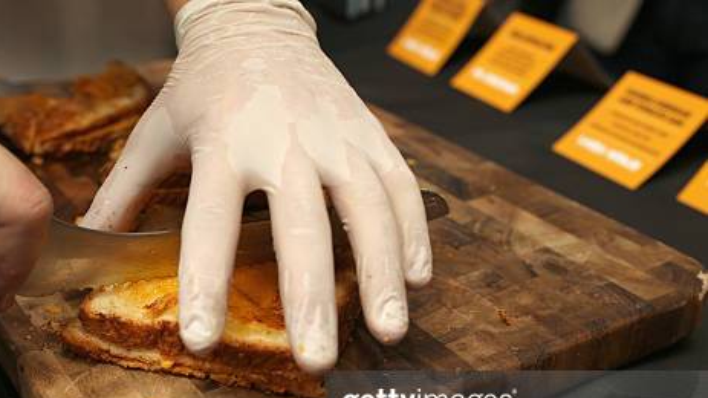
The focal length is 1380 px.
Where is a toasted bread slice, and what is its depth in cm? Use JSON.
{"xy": [237, 351], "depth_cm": 64.5}
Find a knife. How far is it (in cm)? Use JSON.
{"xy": [147, 251], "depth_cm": 66.9}
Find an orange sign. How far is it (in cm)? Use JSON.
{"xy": [514, 61], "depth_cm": 103.9}
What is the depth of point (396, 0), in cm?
128.8
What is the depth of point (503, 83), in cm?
104.0
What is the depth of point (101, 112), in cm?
88.7
